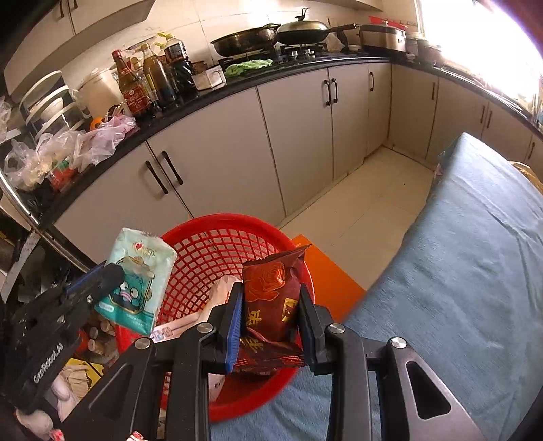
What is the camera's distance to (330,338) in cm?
7.3

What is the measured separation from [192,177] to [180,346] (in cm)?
63.5

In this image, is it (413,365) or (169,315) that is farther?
(169,315)

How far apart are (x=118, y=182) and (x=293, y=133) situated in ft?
2.190

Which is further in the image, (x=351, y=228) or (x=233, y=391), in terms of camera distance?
(x=351, y=228)

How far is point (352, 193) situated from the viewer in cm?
116.4

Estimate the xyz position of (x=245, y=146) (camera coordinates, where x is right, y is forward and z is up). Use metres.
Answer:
(-0.075, 0.680, 0.304)

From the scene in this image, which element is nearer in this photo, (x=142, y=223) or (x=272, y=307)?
(x=272, y=307)

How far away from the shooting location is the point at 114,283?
0.398ft

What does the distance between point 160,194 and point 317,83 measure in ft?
2.455

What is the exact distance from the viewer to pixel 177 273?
251mm

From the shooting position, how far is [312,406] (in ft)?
0.333

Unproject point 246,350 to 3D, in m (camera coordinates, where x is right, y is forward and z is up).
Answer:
(-0.011, 0.097, -0.061)

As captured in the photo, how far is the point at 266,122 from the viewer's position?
0.669 meters

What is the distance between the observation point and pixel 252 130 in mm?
657

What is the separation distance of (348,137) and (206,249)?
1.092 m

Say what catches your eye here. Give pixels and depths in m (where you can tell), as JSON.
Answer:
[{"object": "blue-green cloth", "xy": [475, 271]}, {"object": "orange stool", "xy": [326, 275]}, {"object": "dark red snack bag", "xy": [275, 292], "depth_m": 0.099}]

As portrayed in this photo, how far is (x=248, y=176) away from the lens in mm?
770
